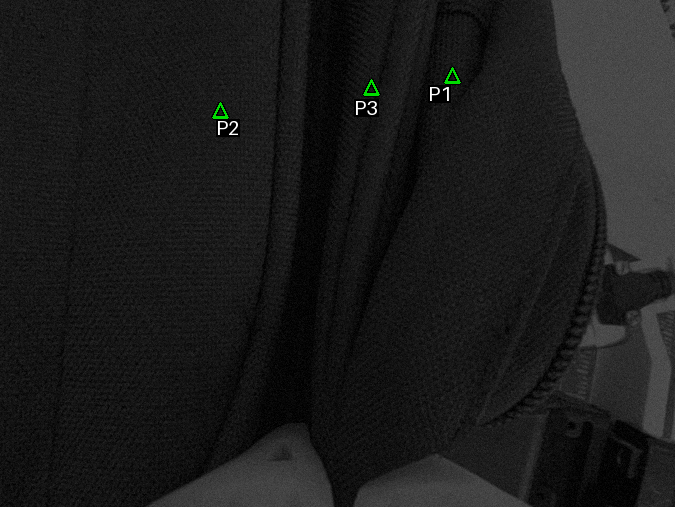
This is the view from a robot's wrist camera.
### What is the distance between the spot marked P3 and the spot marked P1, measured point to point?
1.3 cm

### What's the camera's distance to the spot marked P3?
7.9 cm

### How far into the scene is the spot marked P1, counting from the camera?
8.0 cm

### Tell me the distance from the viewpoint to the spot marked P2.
8.3 cm

